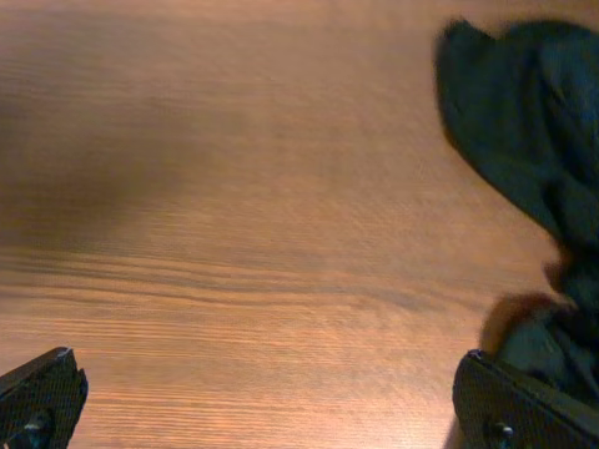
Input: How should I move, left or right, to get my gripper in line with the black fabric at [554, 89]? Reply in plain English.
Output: Right, as far as I can tell.
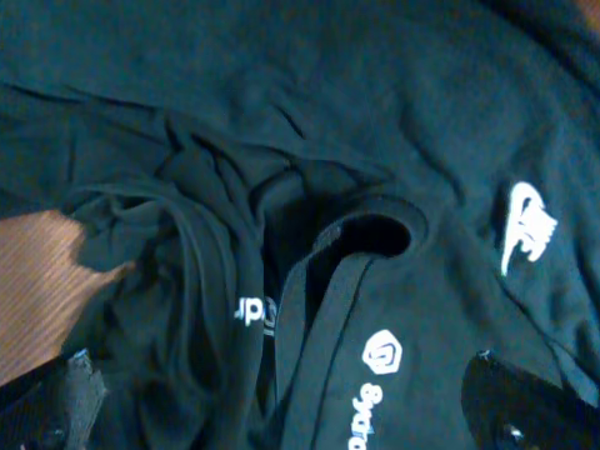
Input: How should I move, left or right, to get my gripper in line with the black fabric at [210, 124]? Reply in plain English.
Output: Left, as far as I can tell.
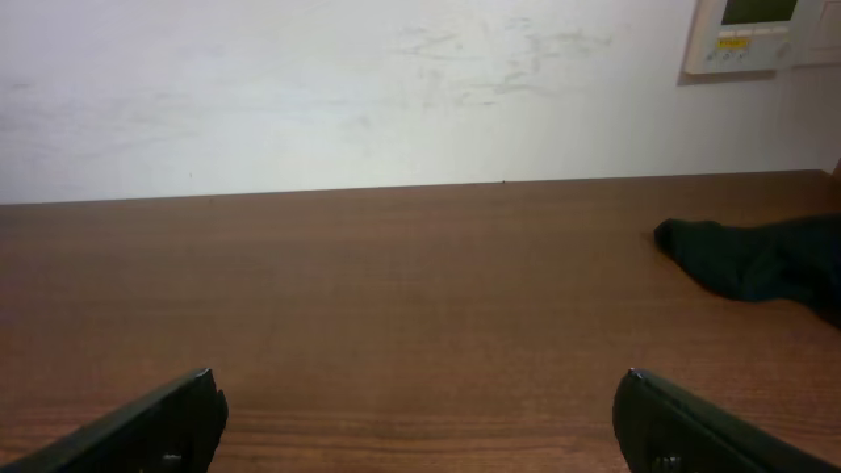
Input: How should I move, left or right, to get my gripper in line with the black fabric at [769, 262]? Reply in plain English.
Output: Right, as far as I can tell.
